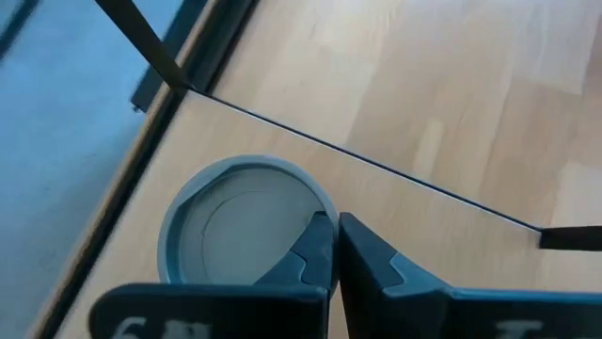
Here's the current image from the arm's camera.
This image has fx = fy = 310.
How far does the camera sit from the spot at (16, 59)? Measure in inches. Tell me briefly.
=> Its depth is about 45.5 in.
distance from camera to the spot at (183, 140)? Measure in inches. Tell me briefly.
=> The spot at (183, 140) sits about 6.3 in away.
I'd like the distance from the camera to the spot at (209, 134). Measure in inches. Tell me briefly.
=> Roughly 6.3 in.
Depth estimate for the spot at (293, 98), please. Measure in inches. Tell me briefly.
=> That's 8.4 in.
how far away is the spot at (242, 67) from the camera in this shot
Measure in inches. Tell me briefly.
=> Around 8.6 in.
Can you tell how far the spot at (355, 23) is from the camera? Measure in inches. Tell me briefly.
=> Looks like 8.9 in.
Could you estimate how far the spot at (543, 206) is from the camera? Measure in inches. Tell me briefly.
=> Estimated at 7.7 in.
